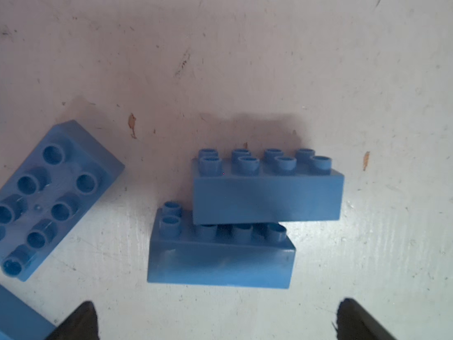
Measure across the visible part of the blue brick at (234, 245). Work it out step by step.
Actual size ≈ 6.2 cm
Endpoints: (150, 241), (295, 249)
Apparent size = sqrt((295 - 150)^2 + (249 - 241)^2) = 145 px
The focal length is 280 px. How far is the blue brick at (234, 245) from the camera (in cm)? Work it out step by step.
Depth = focal length * actual size / apparent size = 280 * 6.2 / 145 = 12.0 cm
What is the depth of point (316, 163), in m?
0.117
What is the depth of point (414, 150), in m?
0.149
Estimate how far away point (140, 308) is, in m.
0.156
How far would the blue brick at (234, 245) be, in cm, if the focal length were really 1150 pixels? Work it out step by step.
Depth = focal length * actual size / apparent size = 1150 * 6.2 / 145 = 49.2 cm
